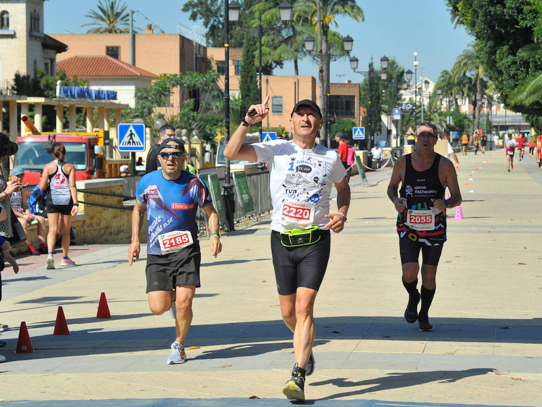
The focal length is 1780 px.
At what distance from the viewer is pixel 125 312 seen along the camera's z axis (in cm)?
1879

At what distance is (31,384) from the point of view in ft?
41.9

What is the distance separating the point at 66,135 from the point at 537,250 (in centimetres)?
2443

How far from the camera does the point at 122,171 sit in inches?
2672

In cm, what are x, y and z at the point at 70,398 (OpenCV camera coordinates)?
(-134, 130, 1190)

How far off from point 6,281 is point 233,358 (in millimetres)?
10068

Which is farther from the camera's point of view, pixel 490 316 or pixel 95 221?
pixel 95 221

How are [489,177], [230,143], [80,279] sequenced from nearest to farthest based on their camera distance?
1. [230,143]
2. [80,279]
3. [489,177]

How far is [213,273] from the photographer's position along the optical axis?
24.4 meters

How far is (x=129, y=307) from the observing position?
63.4 ft

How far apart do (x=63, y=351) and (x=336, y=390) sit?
148 inches

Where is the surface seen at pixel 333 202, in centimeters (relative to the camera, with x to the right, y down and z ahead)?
(172, -2, 4882)

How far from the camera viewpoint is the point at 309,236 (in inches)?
463

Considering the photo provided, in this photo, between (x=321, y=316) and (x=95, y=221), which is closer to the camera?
(x=321, y=316)

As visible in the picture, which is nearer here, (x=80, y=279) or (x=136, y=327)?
(x=136, y=327)

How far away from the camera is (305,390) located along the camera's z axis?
1197 cm

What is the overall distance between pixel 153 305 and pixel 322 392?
2489 mm

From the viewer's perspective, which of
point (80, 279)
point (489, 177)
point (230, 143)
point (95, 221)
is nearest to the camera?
point (230, 143)

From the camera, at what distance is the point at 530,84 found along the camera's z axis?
75852 mm

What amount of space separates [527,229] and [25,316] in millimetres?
17767

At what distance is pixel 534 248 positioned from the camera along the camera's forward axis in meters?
28.6

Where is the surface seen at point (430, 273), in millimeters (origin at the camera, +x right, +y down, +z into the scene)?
(1427, 630, 15874)

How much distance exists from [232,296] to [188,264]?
6559mm
